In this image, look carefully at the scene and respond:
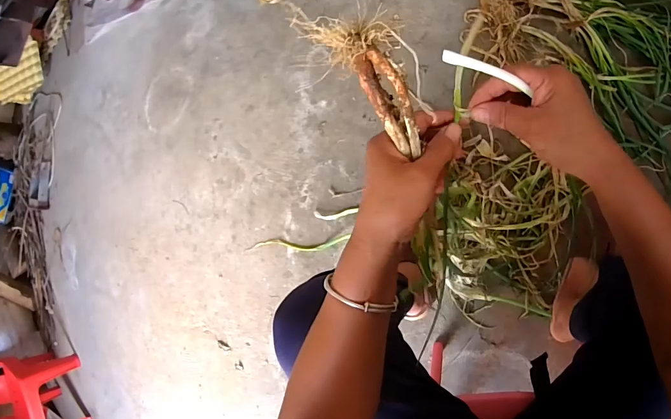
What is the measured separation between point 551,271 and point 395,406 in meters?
0.497

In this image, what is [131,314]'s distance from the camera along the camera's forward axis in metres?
1.204

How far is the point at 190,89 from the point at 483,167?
0.841 m

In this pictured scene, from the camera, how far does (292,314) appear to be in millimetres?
410

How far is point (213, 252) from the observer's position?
1.041 meters

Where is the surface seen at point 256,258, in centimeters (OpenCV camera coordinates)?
(-20.0, 11.9, 97.2)

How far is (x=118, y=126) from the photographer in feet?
4.066

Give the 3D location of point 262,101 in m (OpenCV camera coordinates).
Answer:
(-0.189, -0.280, 0.979)

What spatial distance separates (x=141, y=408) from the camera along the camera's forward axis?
1.198m

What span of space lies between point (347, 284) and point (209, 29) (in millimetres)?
1033

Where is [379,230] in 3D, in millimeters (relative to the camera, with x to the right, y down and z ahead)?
(33, 16, 296)

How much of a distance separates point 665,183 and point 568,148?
0.629 metres

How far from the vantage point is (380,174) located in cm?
29.5

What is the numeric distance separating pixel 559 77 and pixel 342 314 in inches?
9.96

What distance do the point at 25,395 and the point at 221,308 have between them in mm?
1068

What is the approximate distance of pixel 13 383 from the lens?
3.864 feet

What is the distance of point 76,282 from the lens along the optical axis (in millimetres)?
1335

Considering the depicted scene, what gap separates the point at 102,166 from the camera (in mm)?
1273
